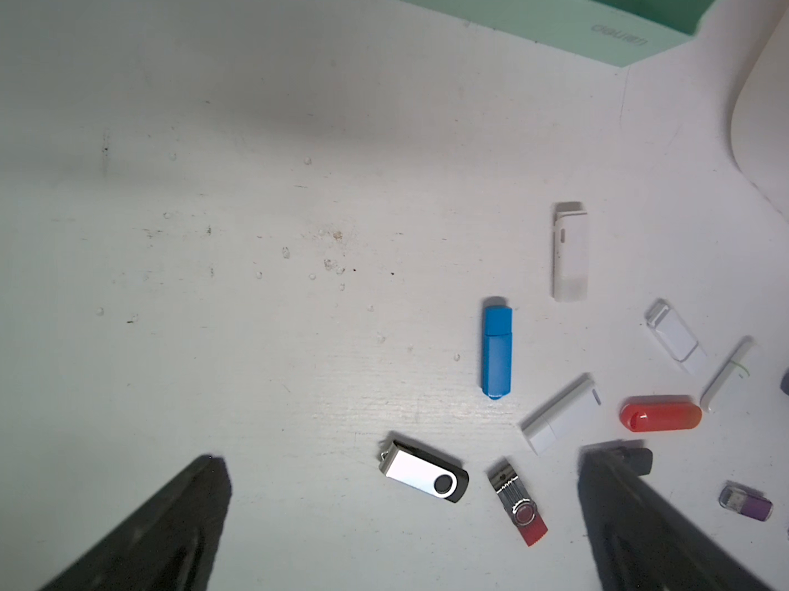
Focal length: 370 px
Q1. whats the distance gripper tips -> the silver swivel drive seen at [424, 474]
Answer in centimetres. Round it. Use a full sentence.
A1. The gap between the jaw tips and the silver swivel drive seen at [424, 474] is about 14 cm.

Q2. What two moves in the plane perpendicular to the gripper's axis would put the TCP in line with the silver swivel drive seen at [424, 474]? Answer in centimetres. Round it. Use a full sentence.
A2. It's 1 cm to the right and 12 cm down in the gripper's frame.

